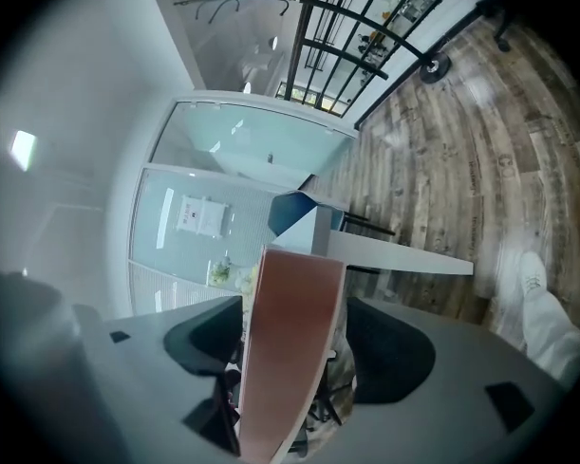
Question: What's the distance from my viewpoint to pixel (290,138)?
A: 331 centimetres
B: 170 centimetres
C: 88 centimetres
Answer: B

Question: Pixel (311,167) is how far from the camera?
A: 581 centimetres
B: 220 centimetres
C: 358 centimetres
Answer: B

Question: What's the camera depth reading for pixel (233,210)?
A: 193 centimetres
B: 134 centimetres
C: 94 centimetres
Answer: B

